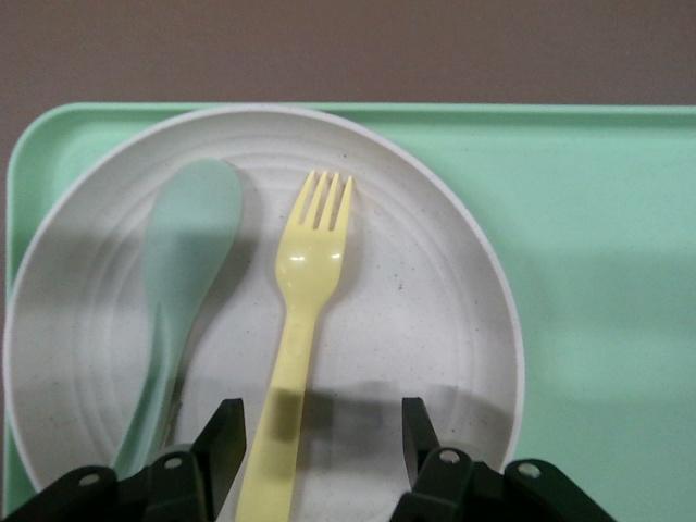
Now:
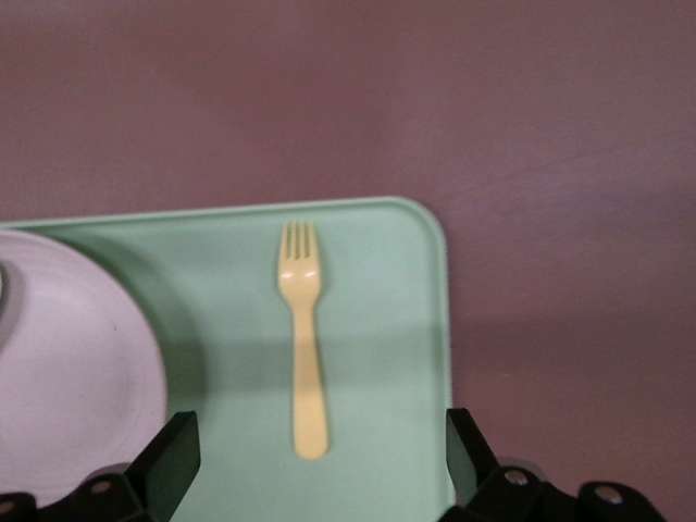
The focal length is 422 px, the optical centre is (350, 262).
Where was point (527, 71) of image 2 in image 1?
out of view
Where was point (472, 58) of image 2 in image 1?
out of view
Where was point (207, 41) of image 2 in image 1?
out of view
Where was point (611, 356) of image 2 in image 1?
out of view
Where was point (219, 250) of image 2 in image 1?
[560, 182]
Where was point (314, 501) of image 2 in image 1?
out of view
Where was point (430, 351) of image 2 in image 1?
out of view
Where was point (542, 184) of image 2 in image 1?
out of view
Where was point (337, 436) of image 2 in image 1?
out of view
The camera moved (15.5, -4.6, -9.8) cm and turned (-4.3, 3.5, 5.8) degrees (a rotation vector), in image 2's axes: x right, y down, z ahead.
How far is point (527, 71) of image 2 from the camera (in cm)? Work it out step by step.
In image 1: out of view, so can't triangulate
Depth ≈ 25.6 cm
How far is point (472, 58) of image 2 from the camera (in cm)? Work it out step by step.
In image 1: out of view, so can't triangulate
Depth ≈ 25.6 cm
